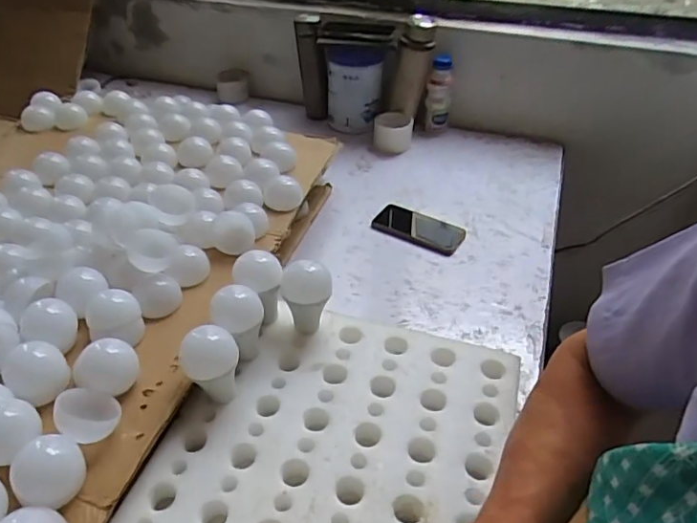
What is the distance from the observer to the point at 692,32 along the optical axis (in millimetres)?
1226

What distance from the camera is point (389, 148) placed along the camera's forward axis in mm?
1272

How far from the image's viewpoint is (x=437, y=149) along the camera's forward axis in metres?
1.293

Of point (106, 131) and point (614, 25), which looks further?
point (614, 25)

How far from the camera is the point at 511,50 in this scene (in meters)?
1.295

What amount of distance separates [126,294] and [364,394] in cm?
32.7

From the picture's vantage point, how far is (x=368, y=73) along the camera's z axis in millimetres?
1280

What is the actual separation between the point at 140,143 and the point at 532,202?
79.1cm

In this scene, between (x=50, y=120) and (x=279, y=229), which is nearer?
(x=279, y=229)

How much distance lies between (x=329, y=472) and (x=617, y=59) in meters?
1.122

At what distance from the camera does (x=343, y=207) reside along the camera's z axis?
109.1 cm

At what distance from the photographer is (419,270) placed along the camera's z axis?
0.962m

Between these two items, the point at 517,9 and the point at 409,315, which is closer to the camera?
the point at 409,315

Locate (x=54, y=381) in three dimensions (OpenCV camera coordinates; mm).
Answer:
(-334, 136, 579)

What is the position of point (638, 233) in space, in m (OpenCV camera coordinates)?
(0.662, -0.060, 1.300)

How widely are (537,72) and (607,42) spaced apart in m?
0.145

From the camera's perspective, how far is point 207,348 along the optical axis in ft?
1.903

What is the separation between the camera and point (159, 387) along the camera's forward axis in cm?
61.1

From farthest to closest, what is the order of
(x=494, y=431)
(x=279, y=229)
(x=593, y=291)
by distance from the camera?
1. (x=593, y=291)
2. (x=279, y=229)
3. (x=494, y=431)

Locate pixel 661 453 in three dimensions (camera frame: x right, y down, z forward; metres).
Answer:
(0.149, 0.093, 0.265)

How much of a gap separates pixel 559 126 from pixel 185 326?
101.6 centimetres

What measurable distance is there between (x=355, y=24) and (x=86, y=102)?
0.643 meters

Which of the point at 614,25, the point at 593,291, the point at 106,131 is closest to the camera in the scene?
the point at 106,131
